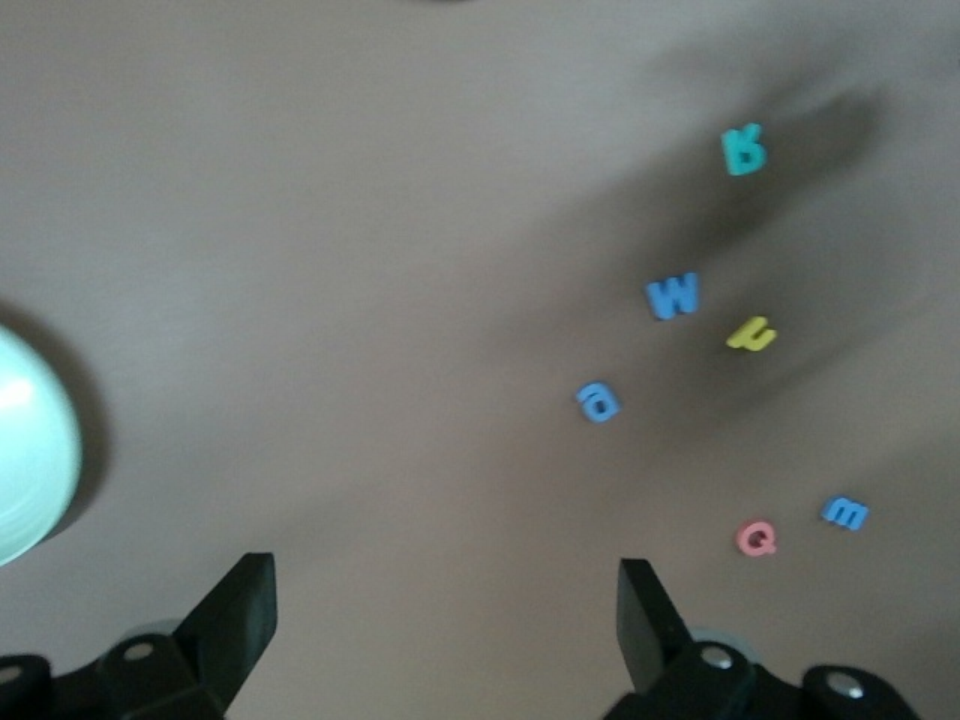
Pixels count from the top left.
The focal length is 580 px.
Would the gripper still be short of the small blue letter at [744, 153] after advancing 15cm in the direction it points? yes
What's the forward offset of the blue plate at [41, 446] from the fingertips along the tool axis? 24.8cm
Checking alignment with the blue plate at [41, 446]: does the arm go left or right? left
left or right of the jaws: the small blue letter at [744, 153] right
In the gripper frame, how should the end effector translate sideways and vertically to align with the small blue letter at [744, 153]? 21.2cm to the right, 20.2cm up
